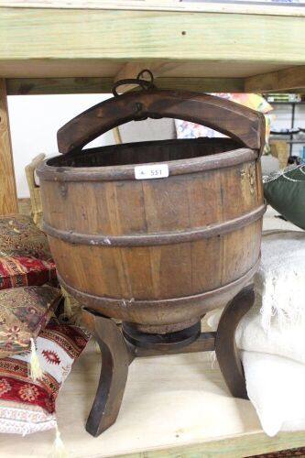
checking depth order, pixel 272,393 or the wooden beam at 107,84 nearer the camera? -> pixel 272,393
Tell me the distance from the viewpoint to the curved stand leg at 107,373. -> 1.188 m
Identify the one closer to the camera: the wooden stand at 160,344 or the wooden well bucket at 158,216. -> the wooden well bucket
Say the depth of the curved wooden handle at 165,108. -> 1.135 m
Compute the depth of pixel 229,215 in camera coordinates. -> 1.064 m
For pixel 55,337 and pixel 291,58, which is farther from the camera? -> pixel 55,337
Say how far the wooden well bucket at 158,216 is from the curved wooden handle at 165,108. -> 0.229 m
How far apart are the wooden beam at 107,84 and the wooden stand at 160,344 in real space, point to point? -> 0.864 m
